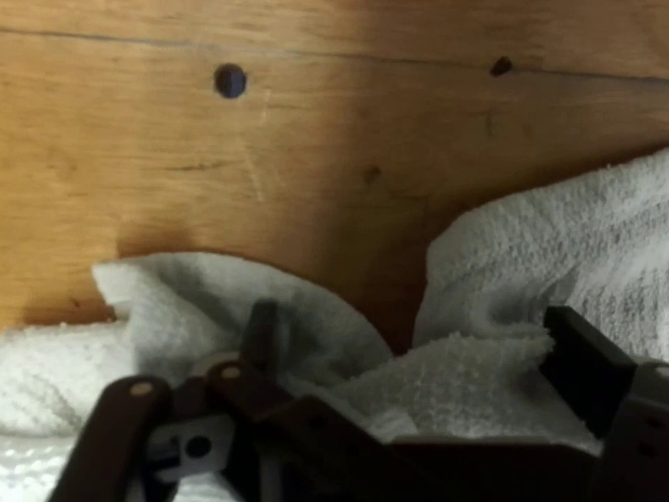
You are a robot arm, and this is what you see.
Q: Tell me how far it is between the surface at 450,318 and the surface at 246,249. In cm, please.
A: 6.5
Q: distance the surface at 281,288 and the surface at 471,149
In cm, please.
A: 7.1
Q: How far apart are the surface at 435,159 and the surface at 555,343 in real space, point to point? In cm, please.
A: 6.4
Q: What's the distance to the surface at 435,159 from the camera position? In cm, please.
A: 15.4
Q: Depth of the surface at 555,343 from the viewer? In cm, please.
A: 15.1
